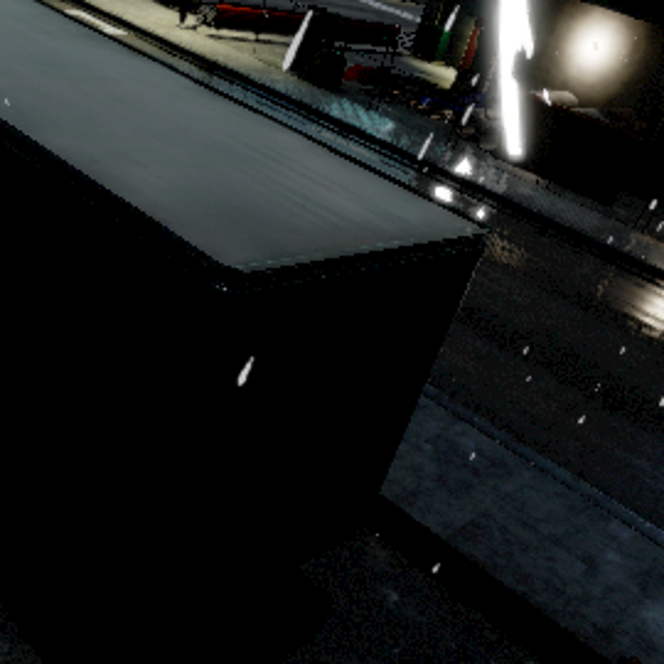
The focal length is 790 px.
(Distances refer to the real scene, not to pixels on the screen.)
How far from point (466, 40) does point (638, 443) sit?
116ft

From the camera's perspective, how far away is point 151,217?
14.4ft

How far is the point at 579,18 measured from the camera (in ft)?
107

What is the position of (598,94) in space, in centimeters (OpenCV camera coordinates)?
(969, -841, 3244)

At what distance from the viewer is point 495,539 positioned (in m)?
8.81

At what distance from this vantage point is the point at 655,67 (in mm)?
31189

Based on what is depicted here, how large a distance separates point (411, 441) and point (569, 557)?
238cm

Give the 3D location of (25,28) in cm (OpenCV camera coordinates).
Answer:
(-291, -279, 779)

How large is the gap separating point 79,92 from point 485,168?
20.3 metres

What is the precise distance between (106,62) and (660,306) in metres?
15.1

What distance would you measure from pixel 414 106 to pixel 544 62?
19.8 feet

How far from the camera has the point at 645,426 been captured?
13.2 m

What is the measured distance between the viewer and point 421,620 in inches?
313

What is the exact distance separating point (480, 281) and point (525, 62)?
1956cm

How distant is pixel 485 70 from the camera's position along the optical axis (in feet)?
114

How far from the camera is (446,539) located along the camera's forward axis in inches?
336

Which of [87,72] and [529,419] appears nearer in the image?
[87,72]

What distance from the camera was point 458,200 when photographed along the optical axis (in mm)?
22410

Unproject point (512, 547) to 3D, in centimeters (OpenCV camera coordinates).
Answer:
(202, 244, 878)
